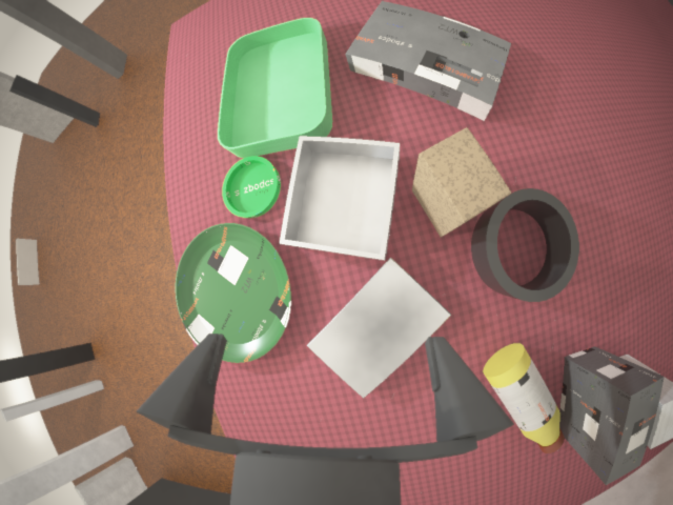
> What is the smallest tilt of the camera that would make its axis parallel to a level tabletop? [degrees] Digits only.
78
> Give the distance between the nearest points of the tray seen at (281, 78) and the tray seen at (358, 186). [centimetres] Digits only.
0.4
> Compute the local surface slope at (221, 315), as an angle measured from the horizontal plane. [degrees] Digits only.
0
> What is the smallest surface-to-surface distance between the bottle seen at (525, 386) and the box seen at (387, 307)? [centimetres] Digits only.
6.6
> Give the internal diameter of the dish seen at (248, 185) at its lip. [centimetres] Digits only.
5.9
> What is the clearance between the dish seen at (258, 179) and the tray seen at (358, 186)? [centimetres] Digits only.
2.4
